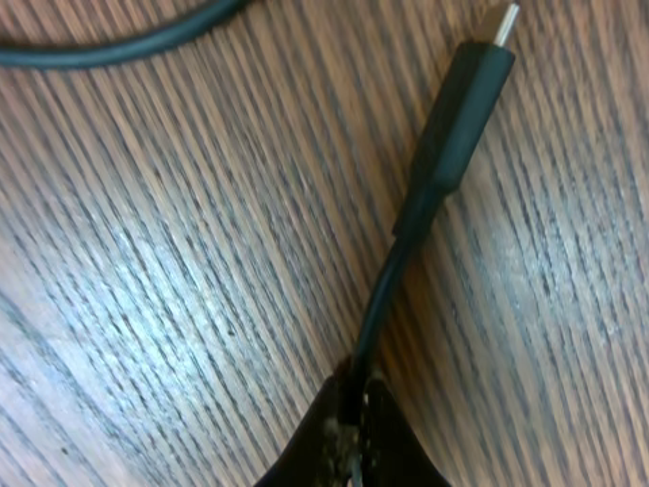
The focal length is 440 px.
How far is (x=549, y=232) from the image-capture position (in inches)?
3.23

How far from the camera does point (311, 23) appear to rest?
0.250 ft

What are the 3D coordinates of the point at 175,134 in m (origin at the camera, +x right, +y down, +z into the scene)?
(-0.028, -0.020, 0.084)

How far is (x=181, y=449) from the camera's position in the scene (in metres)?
0.10

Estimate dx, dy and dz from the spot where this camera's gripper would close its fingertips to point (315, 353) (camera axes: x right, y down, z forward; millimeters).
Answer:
(-9, -10, 0)

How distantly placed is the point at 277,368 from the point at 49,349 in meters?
0.05

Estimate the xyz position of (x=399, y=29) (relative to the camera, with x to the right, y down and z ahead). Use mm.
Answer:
(13, -37, 75)

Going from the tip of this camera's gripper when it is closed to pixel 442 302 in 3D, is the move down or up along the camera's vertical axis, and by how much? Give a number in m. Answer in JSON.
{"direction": "up", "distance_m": 0.022}

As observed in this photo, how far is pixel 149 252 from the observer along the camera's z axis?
3.60 inches

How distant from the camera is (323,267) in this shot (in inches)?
3.50

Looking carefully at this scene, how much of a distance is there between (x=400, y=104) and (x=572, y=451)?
0.09m

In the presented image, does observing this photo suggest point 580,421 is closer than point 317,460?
No

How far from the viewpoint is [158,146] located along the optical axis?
8.6 cm

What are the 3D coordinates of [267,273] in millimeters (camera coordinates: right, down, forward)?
(-11, 6, 90)

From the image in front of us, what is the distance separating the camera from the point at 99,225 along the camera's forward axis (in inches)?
3.58

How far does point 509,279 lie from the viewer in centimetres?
8.5

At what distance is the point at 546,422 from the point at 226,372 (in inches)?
2.84

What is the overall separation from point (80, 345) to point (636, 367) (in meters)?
0.12

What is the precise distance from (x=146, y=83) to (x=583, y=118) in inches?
3.14

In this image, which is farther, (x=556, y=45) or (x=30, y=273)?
(x=30, y=273)

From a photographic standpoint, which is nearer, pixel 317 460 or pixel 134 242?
pixel 317 460

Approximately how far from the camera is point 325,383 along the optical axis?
8.7cm

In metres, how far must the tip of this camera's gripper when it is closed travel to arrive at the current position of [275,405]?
0.02

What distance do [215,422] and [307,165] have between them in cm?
6.2

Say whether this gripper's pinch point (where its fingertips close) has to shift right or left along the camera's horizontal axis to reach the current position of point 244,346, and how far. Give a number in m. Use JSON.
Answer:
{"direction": "left", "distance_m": 0.024}
